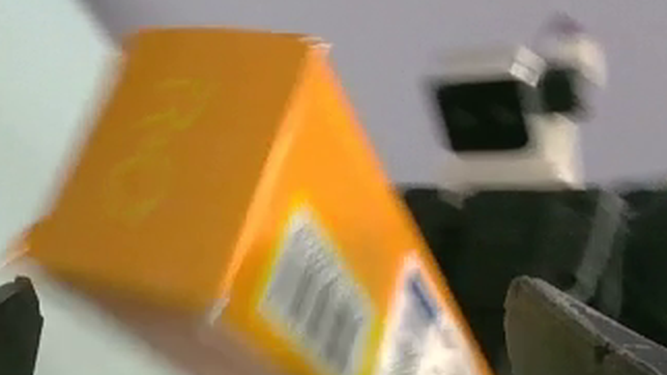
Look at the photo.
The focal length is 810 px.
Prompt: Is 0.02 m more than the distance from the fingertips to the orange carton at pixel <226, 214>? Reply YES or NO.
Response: NO

